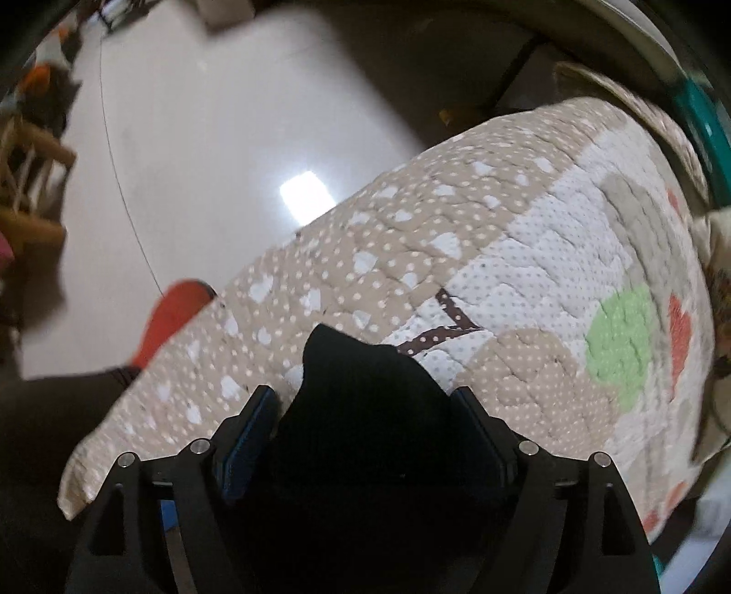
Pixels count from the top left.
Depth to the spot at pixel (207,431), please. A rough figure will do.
12 centimetres
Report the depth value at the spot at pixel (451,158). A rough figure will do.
16 centimetres
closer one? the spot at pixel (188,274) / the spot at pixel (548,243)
The spot at pixel (548,243)
